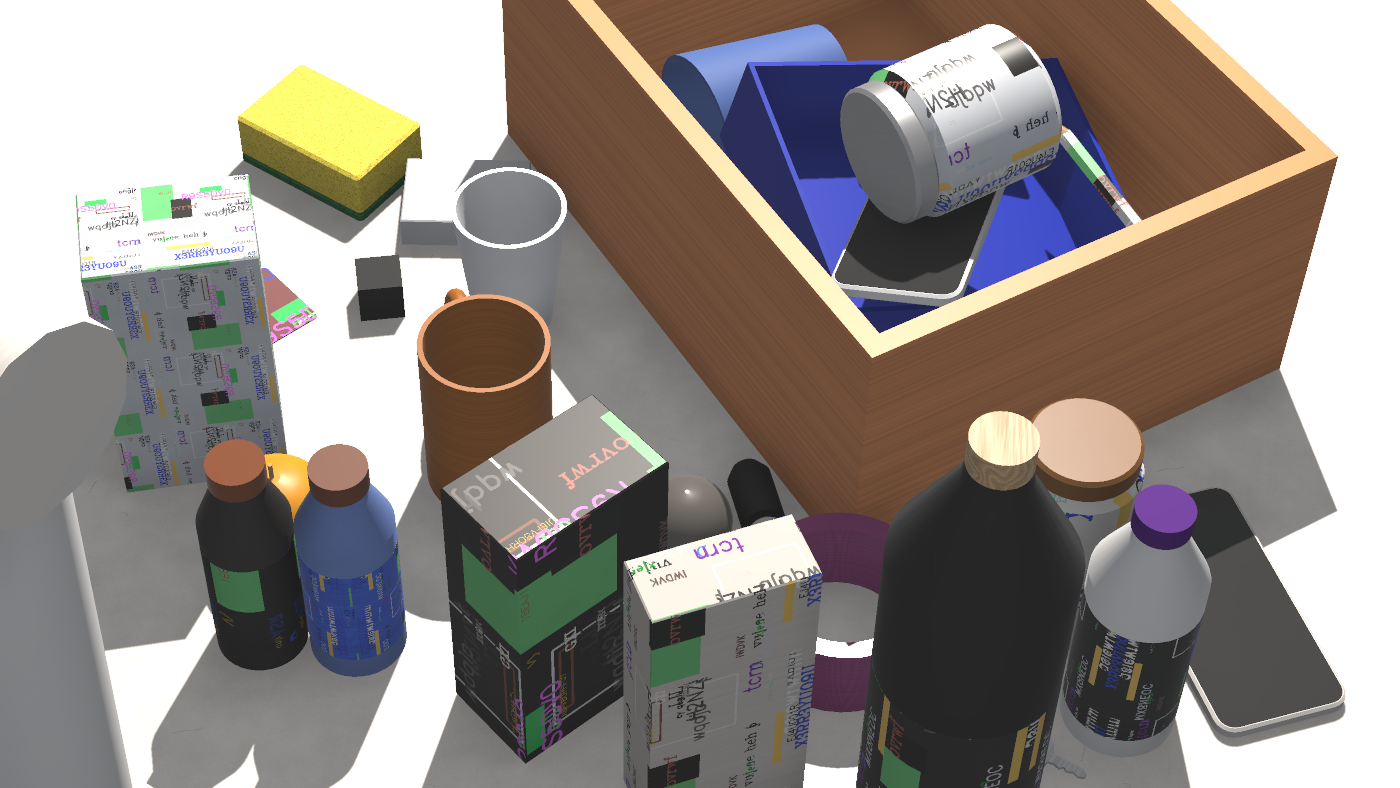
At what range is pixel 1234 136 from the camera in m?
1.48

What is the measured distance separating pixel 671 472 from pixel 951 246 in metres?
0.20

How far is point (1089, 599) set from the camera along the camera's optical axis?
1.31 m

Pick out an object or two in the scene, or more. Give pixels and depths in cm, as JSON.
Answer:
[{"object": "sponge", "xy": [329, 142], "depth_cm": 160.9}]

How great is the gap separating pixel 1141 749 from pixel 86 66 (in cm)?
81.2

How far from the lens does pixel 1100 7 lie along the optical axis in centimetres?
155.4

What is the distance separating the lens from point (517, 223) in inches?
60.96

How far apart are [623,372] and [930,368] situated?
0.806 feet

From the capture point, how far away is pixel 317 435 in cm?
150.2

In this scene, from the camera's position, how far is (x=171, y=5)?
1.75 m

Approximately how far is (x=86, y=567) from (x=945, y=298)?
0.53 meters

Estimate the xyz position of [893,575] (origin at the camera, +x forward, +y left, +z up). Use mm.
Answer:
(1148, -84, -79)

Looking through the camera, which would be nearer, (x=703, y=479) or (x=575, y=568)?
(x=575, y=568)

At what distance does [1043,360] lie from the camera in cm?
140.8

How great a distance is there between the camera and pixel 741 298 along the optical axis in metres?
1.44

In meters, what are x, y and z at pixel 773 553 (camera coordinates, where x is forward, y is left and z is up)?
(1.222, -0.034, -0.074)

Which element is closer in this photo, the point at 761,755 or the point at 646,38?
the point at 761,755

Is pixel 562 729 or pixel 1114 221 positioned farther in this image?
pixel 1114 221
